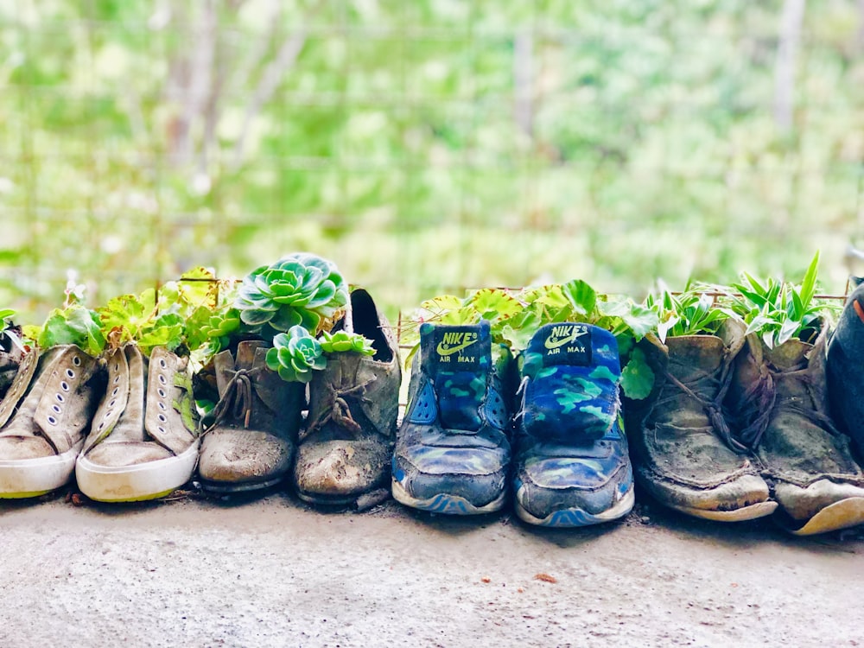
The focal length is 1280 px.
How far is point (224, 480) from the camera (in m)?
1.019
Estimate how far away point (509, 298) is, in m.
1.126
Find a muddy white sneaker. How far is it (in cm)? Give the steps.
Pixel: (141, 428)
Edge pixels: (122, 501), (162, 347)
Apparent size = √((162 - 122)² + (501 - 347)²) = 159 px
Physical size ≈ 12.9 cm
Depth = focal length × physical size / apparent size = 1280 × 12.9 / 159 = 103.8 cm
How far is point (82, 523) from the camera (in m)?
0.993
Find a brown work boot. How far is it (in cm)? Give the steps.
Pixel: (351, 415)
Edge pixels: (333, 503), (371, 299)
Apparent size = √((371 - 333)² + (503 - 299)²) = 208 px
Physical size ≈ 17.2 cm
Depth = focal length × physical size / apparent size = 1280 × 17.2 / 208 = 105.8 cm
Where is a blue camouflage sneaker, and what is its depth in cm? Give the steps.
Pixel: (572, 430)
Edge pixels: (568, 323), (574, 525)
Apparent size = √((574 - 568)² + (525 - 323)²) = 202 px
Physical size ≈ 15.9 cm
Depth = focal length × physical size / apparent size = 1280 × 15.9 / 202 = 100.8 cm
